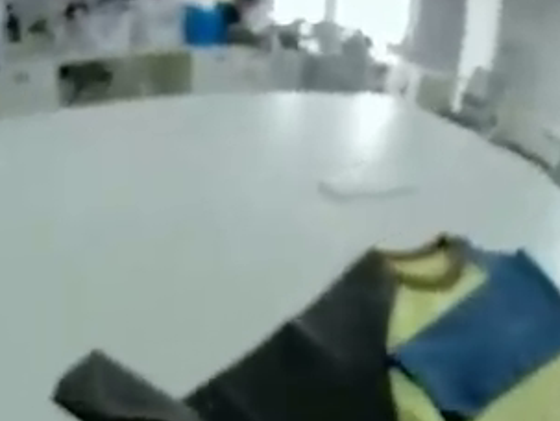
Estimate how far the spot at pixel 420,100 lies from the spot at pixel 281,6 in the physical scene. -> 312.4 centimeters.
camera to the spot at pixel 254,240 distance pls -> 40.4 centimeters.
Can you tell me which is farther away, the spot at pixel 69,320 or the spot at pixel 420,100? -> The spot at pixel 420,100.
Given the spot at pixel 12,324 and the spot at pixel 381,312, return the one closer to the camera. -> The spot at pixel 12,324.
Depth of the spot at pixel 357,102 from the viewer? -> 110.8 centimeters.
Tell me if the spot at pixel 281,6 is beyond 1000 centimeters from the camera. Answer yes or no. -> No.
